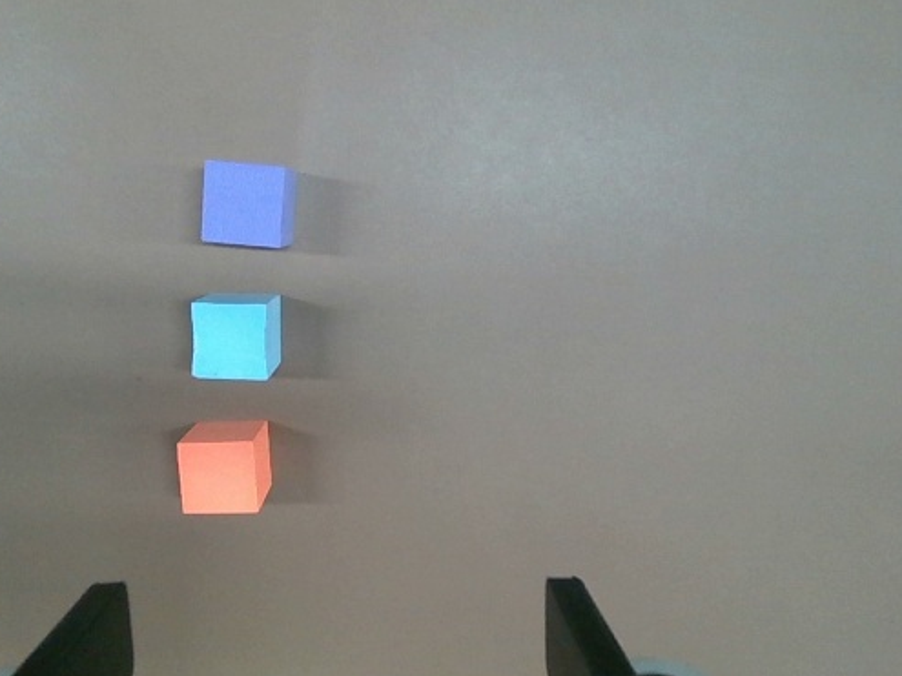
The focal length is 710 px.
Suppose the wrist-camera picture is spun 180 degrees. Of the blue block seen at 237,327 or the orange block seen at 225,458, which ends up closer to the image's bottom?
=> The blue block
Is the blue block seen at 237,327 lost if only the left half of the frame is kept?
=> No
